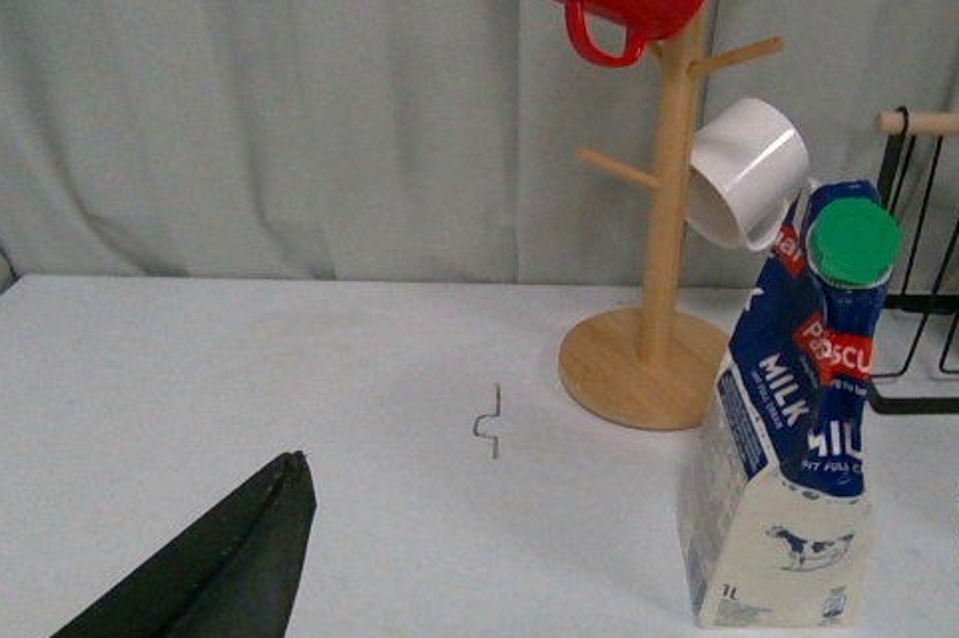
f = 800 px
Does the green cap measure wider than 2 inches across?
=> no
